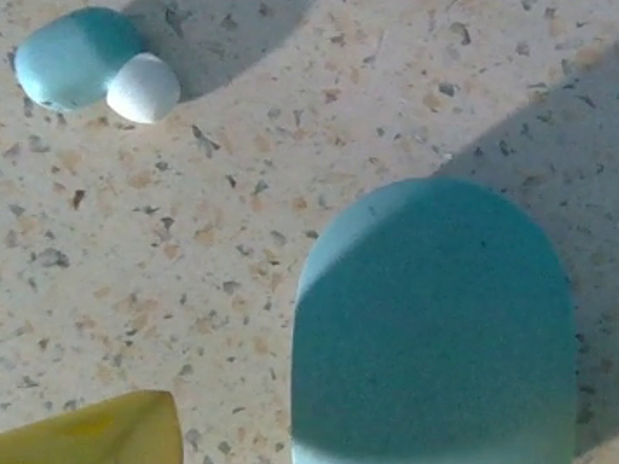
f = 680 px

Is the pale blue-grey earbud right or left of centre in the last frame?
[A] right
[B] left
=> [B] left
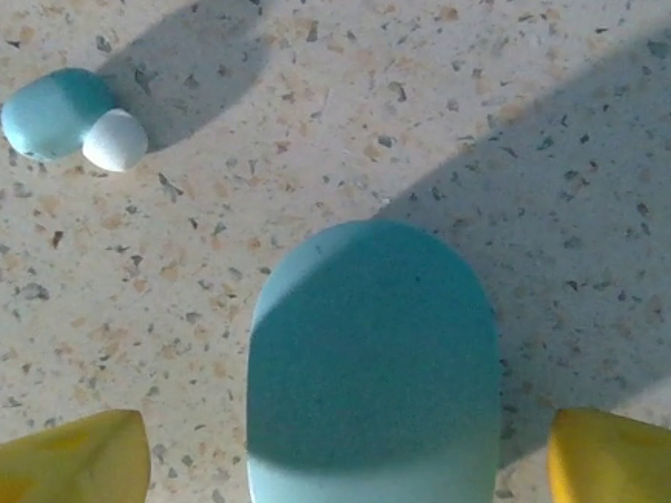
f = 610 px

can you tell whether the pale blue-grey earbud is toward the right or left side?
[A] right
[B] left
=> [B] left
